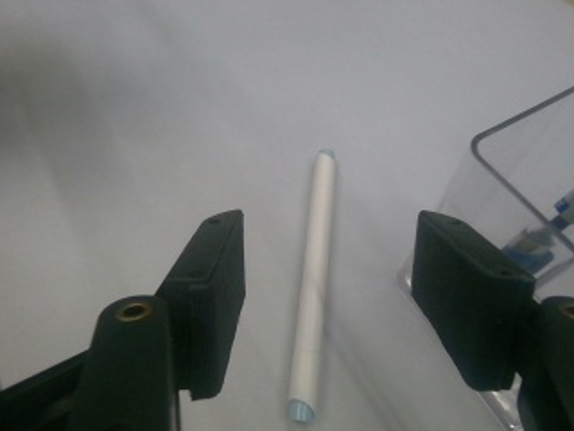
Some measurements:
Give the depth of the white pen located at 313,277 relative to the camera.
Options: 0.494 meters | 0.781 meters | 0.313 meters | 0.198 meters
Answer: 0.198 meters
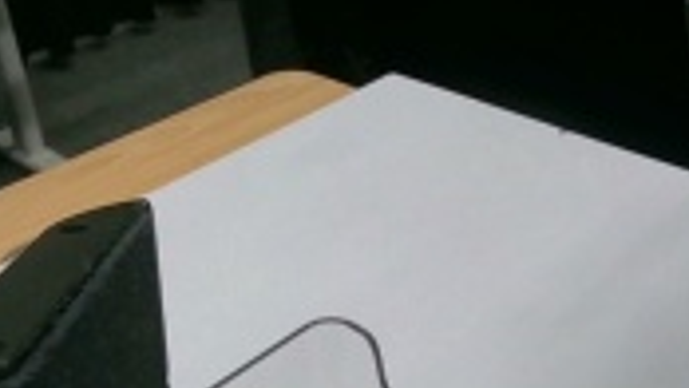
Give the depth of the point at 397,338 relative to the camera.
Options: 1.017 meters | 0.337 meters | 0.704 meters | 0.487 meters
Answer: 0.337 meters
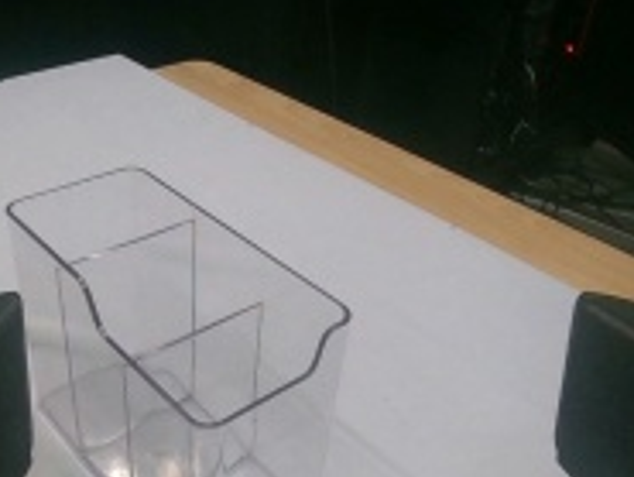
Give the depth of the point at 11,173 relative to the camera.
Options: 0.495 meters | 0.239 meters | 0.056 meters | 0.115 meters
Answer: 0.495 meters
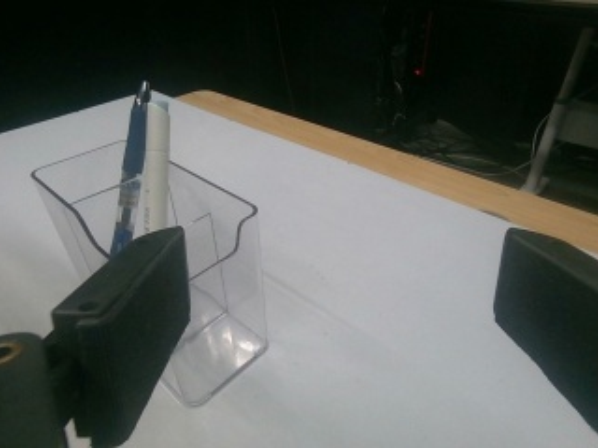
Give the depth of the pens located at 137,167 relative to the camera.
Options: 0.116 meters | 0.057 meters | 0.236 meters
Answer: 0.236 meters
